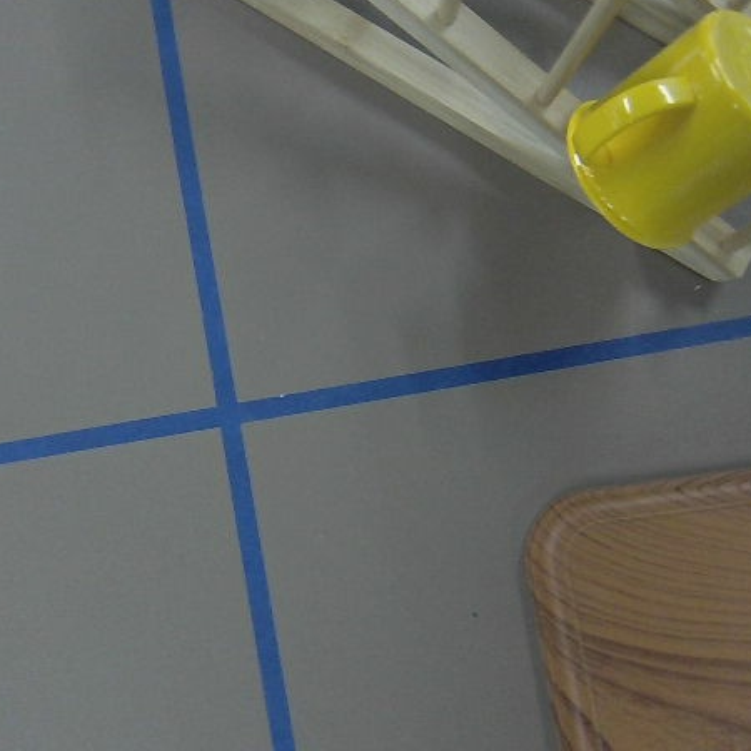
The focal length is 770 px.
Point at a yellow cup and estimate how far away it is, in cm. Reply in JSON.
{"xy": [695, 127], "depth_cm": 29.6}
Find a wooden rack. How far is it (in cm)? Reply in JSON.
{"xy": [428, 67], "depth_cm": 39.2}
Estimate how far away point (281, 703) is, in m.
0.353
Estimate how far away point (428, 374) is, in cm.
37.8
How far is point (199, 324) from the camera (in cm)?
38.5
